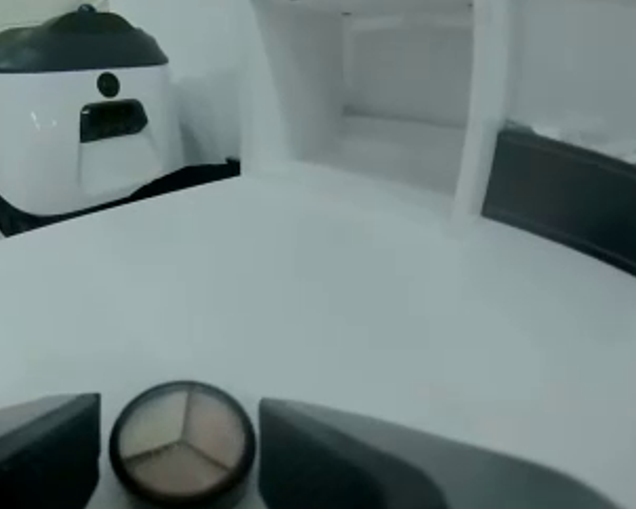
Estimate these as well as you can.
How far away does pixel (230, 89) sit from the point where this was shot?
29.2 in.

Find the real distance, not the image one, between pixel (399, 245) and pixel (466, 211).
3.0 in.

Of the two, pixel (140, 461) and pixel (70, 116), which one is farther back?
Pixel (70, 116).

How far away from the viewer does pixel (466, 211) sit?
12.2 in.

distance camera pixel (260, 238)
10.7 in.

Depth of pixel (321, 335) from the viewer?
6.9 in.

